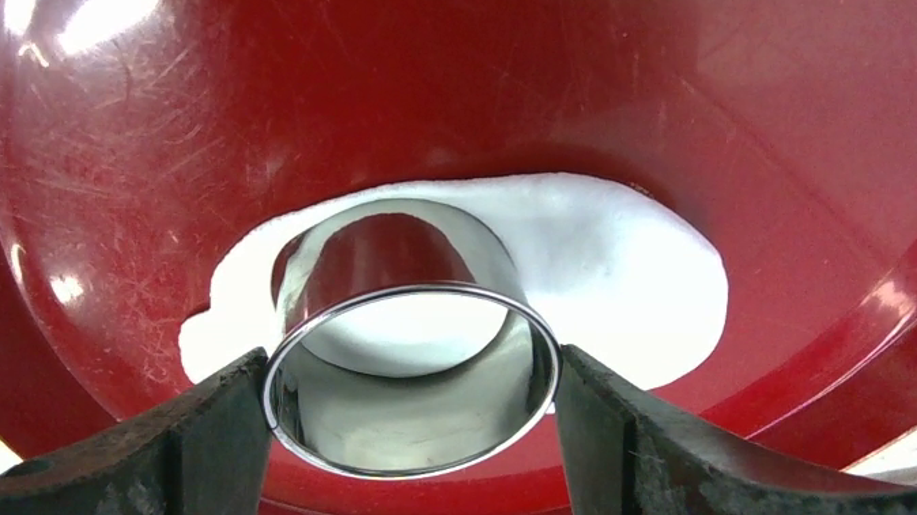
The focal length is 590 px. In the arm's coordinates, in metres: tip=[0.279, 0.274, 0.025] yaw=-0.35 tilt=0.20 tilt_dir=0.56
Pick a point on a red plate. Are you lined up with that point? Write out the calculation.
Red plate: pixel (204, 91)
Spot straight below the gripper: (406, 312)
Error right in the picture ≈ -0.040 m
Error up in the picture ≈ 0.063 m
Picture right, in the arm's axes = (cos(yaw), sin(yaw)) = (cos(-0.35), sin(-0.35)) = (0.939, -0.343)
Picture up, in the arm's axes = (-sin(yaw), cos(yaw)) = (0.343, 0.939)
Move = error right × picture right + error up × picture up = -0.040 × (0.939, -0.343) + 0.063 × (0.343, 0.939) = (-0.016, 0.073) m
Target = tip + move = (0.279, 0.274) + (-0.016, 0.073) = (0.263, 0.347) m
Distance to move = √((-0.016)² + 0.073²) = 0.075 m
Lined up (within 0.02 m)? 0.075 ≥ 0.02, so no
